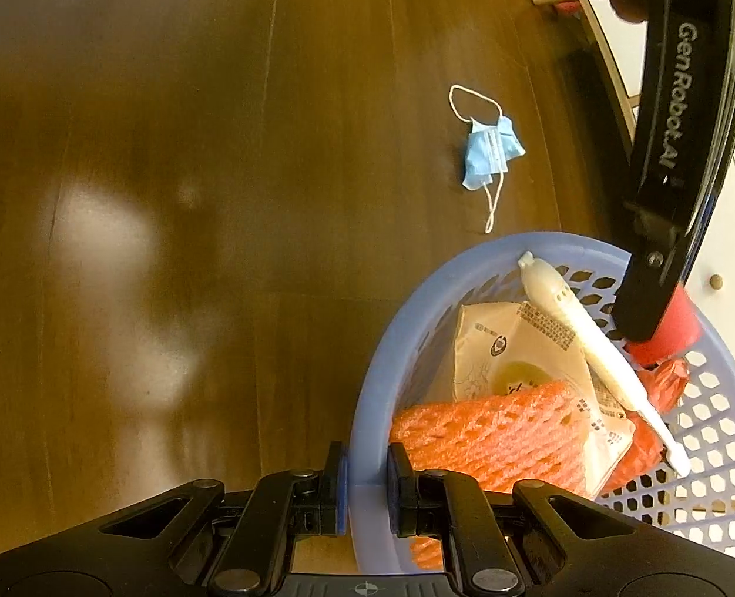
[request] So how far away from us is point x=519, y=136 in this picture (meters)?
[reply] Around 0.528 m
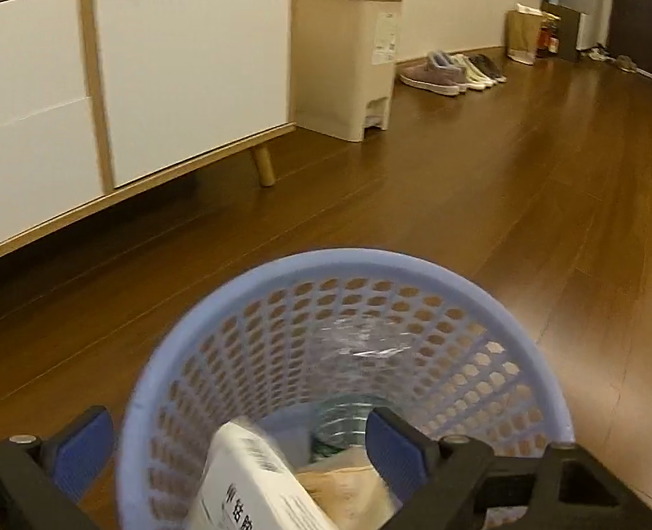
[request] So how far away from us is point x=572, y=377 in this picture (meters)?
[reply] Around 0.589 m
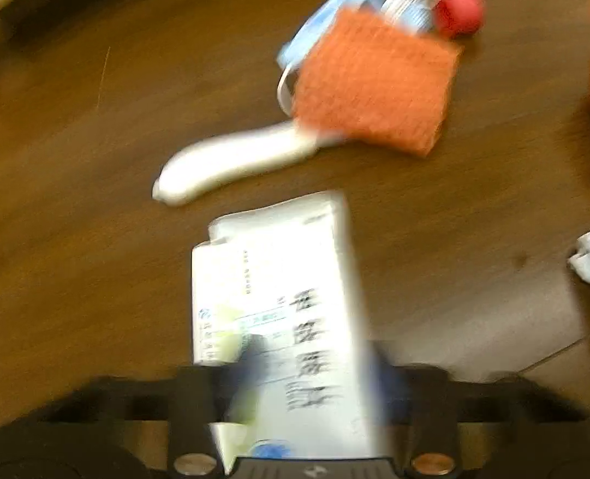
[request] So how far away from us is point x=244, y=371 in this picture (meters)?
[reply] Around 0.109 m
